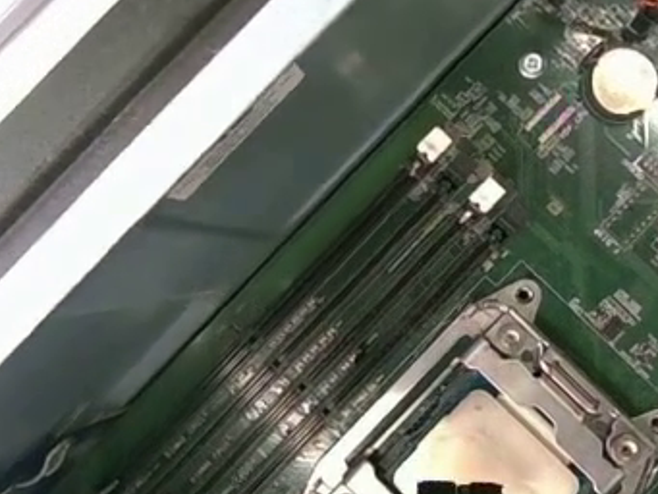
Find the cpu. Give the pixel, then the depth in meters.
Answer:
[479,452], 0.219 meters

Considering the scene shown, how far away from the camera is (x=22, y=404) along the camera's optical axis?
0.165 meters

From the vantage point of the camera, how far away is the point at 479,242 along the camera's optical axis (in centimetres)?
22.3

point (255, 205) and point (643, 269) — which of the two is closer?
point (255, 205)

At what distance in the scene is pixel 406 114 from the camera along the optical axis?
0.228m

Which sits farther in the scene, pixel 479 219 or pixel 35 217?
pixel 479 219

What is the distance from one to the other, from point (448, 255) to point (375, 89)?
0.220 ft

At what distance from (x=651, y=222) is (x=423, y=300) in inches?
2.85

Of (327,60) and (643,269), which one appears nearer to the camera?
(327,60)

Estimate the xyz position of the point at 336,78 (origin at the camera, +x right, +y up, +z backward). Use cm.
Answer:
(0.2, 3.3, -14.8)

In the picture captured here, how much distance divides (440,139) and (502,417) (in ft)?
0.268

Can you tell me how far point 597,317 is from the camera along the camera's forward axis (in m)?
0.223

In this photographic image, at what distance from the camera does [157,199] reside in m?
0.087

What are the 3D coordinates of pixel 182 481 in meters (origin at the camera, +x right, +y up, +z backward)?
(-0.043, -0.070, -0.237)

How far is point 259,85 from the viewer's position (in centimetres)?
8.5

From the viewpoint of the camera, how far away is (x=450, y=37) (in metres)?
0.200

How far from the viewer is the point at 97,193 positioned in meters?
0.087

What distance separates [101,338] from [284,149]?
0.186 feet
